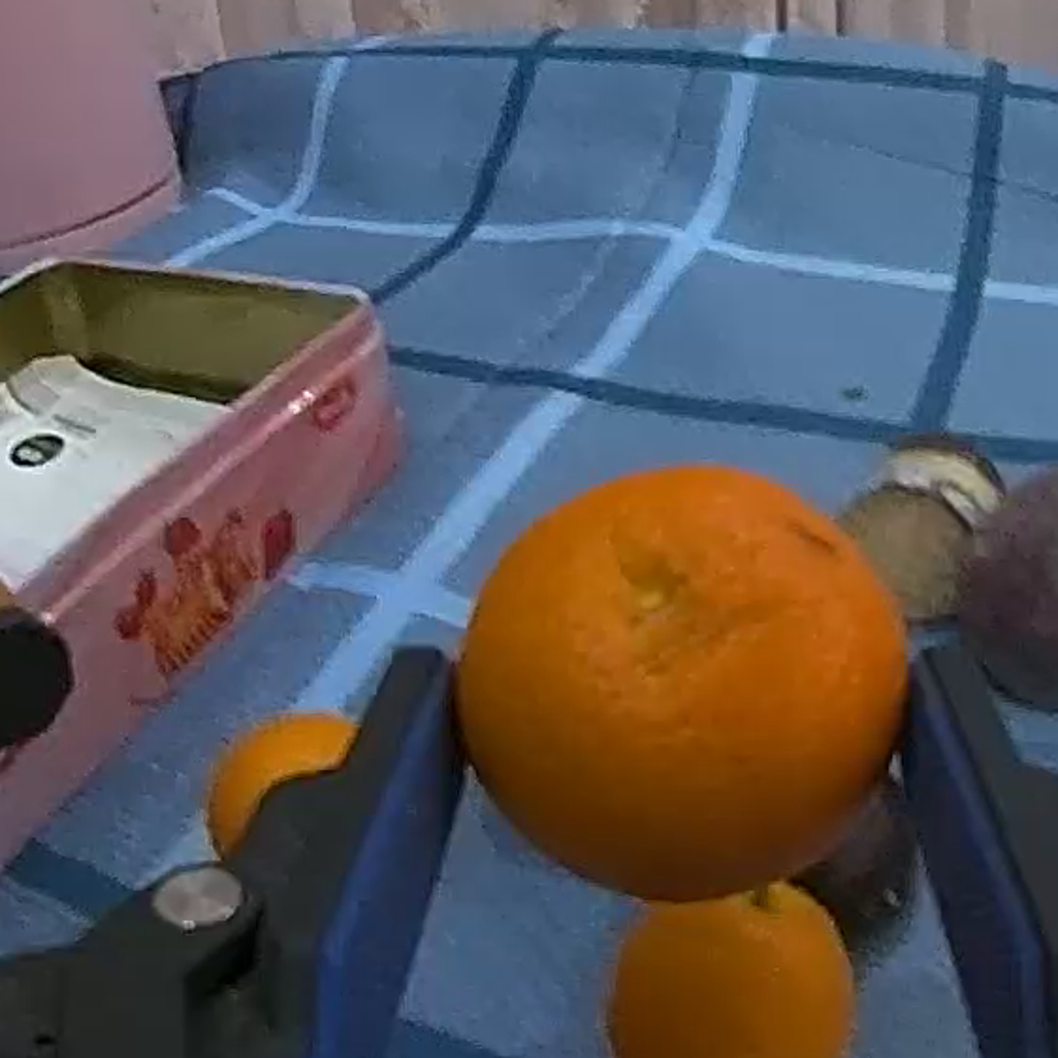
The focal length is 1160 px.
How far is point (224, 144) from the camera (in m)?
0.556
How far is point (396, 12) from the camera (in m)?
1.245
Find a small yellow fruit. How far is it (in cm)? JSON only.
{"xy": [733, 996], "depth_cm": 14.0}
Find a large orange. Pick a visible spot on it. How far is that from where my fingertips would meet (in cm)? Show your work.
Where the fingertips would meet: at (682, 705), depth ≈ 12.9 cm
Large orange: at (682, 665), depth ≈ 10.1 cm
Forward = object depth − fingertip depth = 10.1 − 12.9 = -2.8 cm
Right of the fingertips ≈ 0.0 cm
Down from the fingertips ≈ -1.2 cm
Straight-line distance = √(forward² + right² + down²) = √((-2.8)² + 0.0² + (-1.2)²) = 3.0 cm
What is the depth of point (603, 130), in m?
0.488
